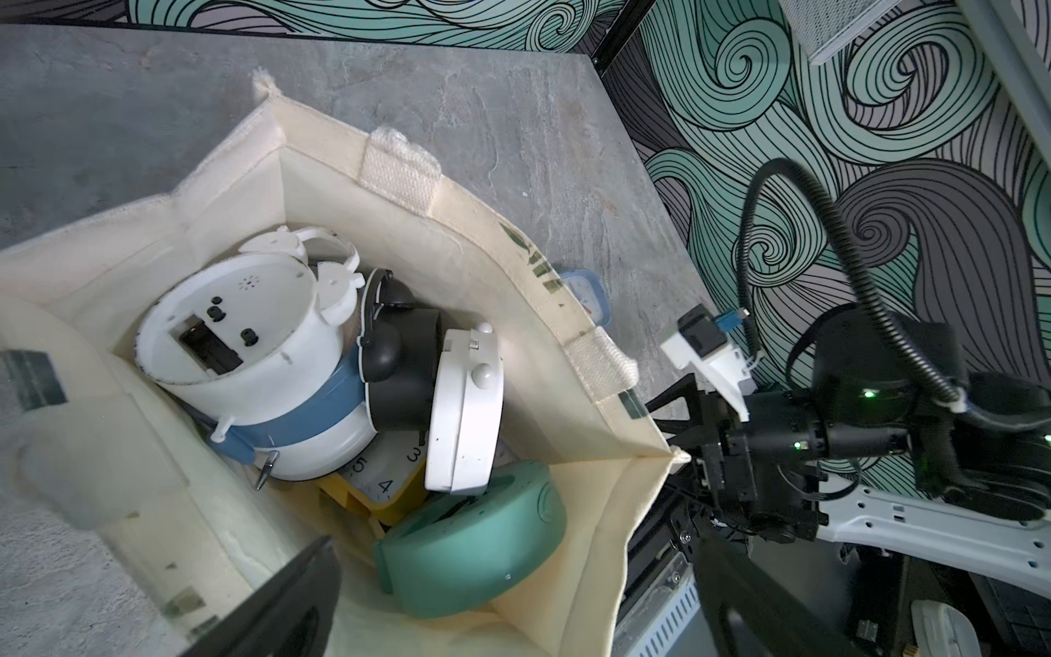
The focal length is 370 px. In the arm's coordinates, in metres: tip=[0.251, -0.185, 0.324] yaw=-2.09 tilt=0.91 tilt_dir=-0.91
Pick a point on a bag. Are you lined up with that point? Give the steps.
Bag: pixel (111, 455)
Spot straight below the gripper: (393, 503)
Offset right in the image ≈ -0.114 m
Offset up in the image ≈ 0.022 m
Image right, in the arm's axes = (cos(yaw), sin(yaw)) = (cos(-2.09), sin(-2.09)) = (-0.496, -0.868)
Image up, in the arm's axes = (-sin(yaw), cos(yaw)) = (0.868, -0.496)
Move = offset right × image right + offset up × image up = -0.114 × (-0.496, -0.868) + 0.022 × (0.868, -0.496) = (0.076, 0.088) m
New position = tip + move = (0.251, -0.185) + (0.076, 0.088) = (0.327, -0.097) m
Length of the move = √(0.076² + 0.088²) = 0.116 m
Lined up (within 0.02 m)? 0.116 ≥ 0.02, so no
